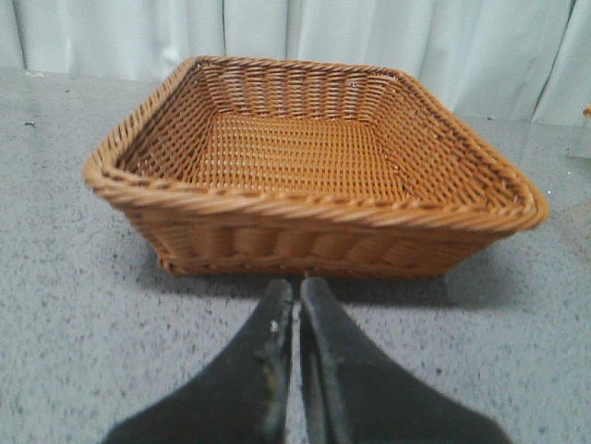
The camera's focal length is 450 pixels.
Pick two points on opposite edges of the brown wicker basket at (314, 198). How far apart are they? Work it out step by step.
True size ≈ 24.0 cm
Opposite edges: (86, 163), (520, 171)
Size in the image = sqrt((520 - 86)^2 + (171 - 163)^2) = 434 px
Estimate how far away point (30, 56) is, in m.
0.630
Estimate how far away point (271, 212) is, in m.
0.209
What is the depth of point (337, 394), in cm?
6.2
